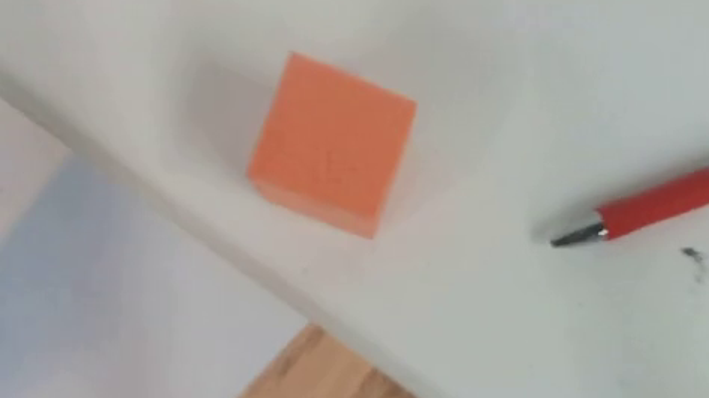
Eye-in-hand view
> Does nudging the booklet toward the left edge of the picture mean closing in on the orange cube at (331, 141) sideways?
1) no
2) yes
1)
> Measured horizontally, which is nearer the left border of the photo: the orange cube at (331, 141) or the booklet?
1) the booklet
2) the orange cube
1)
